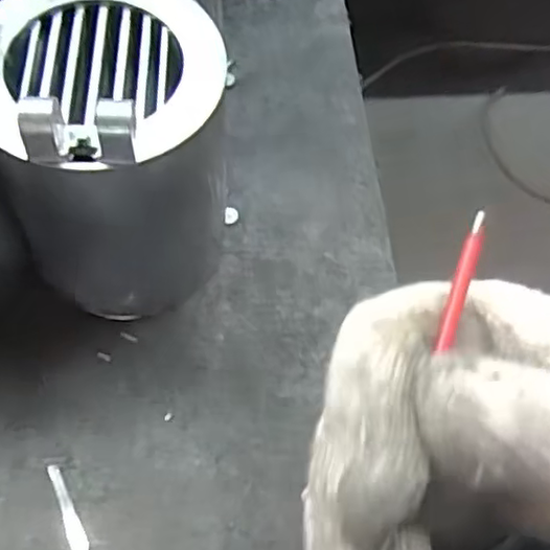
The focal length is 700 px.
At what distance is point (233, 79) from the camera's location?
379mm

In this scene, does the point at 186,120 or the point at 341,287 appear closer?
the point at 186,120

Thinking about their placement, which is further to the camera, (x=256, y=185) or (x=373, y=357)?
(x=256, y=185)

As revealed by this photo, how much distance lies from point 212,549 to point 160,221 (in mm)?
148

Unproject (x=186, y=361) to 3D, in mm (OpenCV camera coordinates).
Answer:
(-38, 37, 302)

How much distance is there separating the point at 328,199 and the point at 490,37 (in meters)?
1.12

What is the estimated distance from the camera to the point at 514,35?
4.349ft

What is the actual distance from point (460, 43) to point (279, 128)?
1.07 metres

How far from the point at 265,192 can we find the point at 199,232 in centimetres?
4.0

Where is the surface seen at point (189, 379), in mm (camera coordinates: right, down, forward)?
(-37, 45, 298)

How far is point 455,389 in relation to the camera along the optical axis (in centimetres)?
16.3

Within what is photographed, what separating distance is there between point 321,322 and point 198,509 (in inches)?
3.82

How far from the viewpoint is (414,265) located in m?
1.22

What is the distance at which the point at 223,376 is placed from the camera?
30.0 cm

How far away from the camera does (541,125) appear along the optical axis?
126.3 cm

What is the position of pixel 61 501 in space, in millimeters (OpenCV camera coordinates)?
(-83, 88, 270)

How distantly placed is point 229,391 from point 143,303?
5.6 centimetres

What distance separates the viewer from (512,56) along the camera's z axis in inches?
52.48

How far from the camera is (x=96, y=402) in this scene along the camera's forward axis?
290 millimetres

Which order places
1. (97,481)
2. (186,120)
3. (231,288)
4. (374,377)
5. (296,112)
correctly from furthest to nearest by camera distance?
(296,112) > (231,288) > (97,481) > (186,120) > (374,377)

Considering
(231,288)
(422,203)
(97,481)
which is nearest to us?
(97,481)

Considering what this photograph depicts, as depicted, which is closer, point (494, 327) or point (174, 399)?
point (494, 327)

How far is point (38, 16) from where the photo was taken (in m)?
0.24
